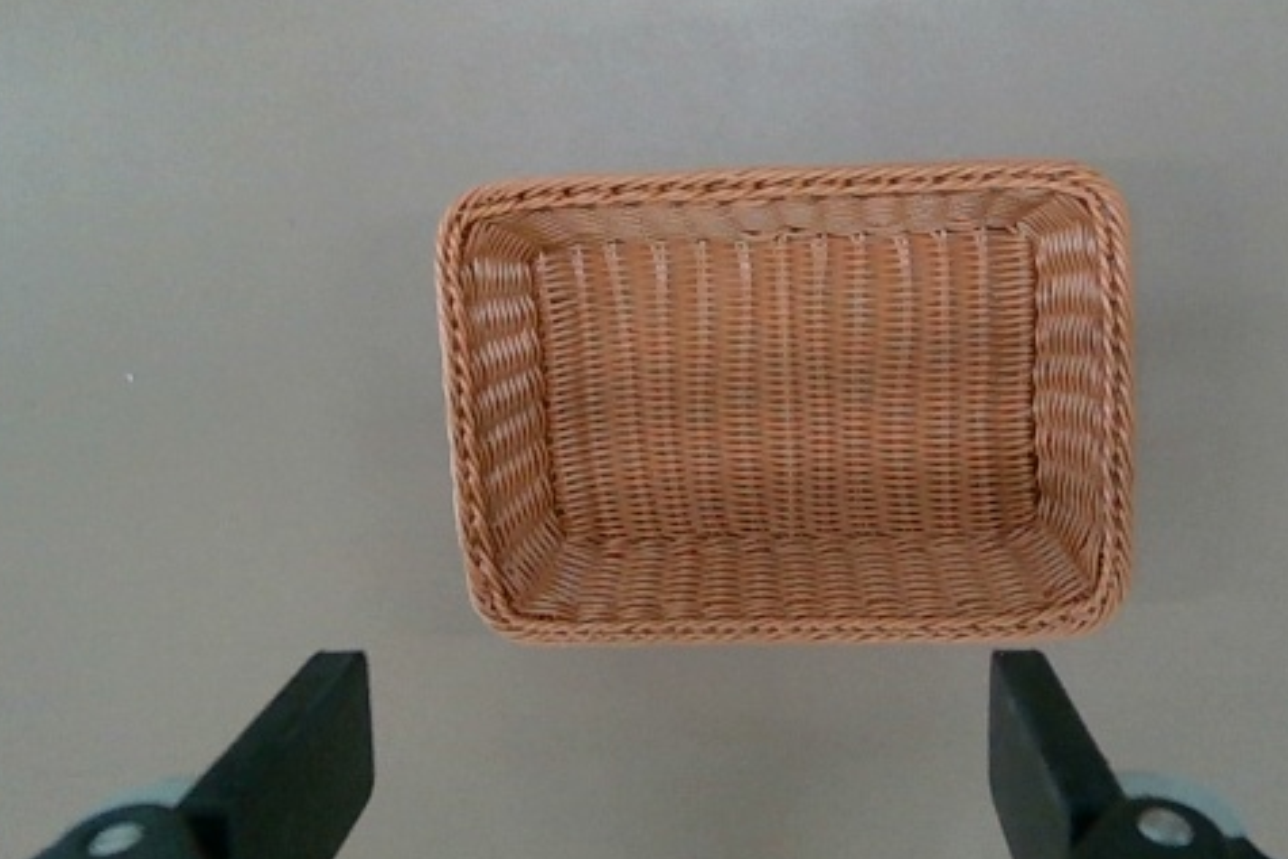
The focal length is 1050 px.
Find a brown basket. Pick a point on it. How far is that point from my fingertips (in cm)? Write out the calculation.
Where the fingertips would meet: pixel (682, 674), depth ≈ 16.4 cm
Brown basket: pixel (760, 402), depth ≈ 58.5 cm
Ahead = object depth - fingertip depth = 58.5 - 16.4 = 42.1 cm
Right of the fingertips ≈ 1.7 cm
Down from the fingertips ≈ 0.7 cm
Distance = √(ahead² + right² + down²) = √(42.1² + 1.7² + 0.7²) = 42.1 cm
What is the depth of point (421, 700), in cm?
62.2
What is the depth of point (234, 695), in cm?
62.9
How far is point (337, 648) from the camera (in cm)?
62.1
